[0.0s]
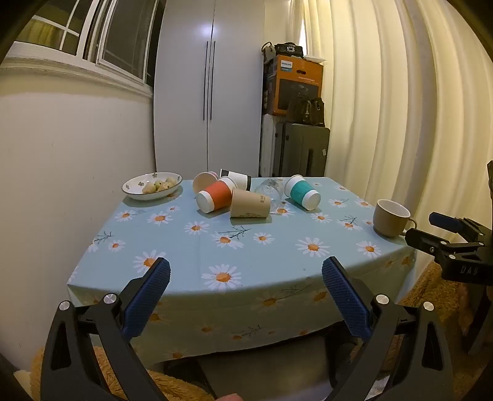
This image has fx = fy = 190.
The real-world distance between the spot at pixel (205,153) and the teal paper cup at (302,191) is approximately 142.0 centimeters.
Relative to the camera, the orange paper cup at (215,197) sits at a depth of 44.7 centimeters.
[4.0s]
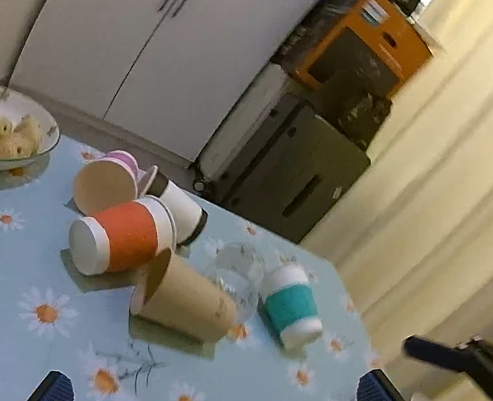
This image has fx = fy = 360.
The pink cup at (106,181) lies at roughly 38.0 centimeters from the camera.
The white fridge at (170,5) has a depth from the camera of 136.9 centimeters.
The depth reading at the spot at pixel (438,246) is 106.0 centimeters.
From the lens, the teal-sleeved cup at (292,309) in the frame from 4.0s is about 42.3 centimeters away.
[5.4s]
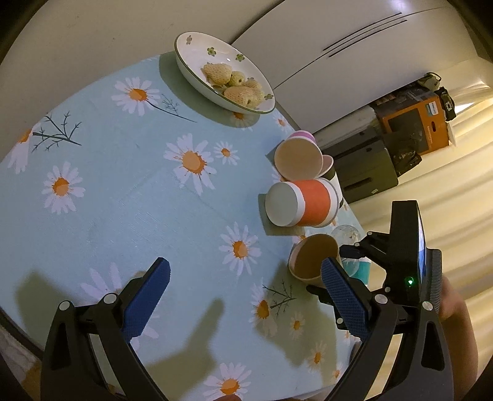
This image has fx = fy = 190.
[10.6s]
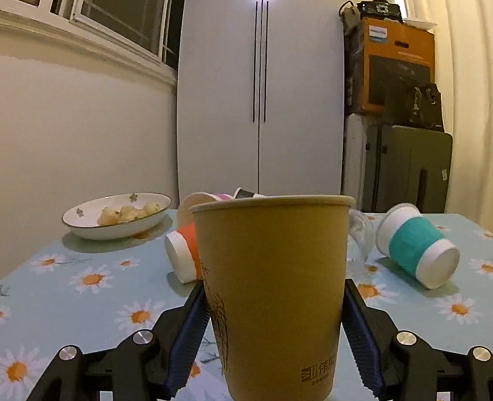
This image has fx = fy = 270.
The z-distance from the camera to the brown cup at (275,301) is 8.3 centimeters.
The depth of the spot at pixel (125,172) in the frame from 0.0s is 103.9 centimeters.
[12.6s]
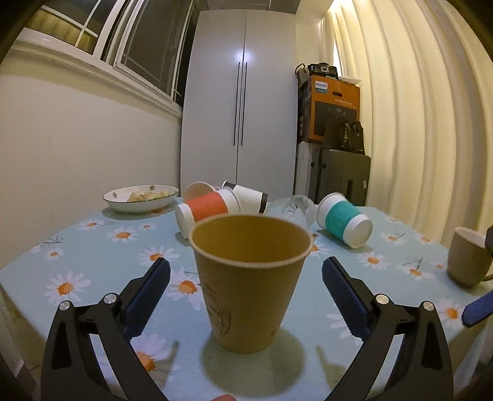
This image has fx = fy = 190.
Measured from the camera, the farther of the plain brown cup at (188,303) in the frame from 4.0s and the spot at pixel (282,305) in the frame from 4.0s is the spot at pixel (282,305) in the frame from 4.0s.
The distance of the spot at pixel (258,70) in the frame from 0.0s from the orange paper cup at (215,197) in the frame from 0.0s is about 161.3 centimeters.
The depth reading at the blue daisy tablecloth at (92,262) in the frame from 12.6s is 18.2 centimeters.
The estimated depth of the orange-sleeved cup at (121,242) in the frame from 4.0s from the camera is 31.3 centimeters.
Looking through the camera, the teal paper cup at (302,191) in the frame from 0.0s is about 49.4 centimeters away.
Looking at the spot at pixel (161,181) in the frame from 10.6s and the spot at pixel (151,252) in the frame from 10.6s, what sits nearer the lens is the spot at pixel (151,252) in the frame from 10.6s.
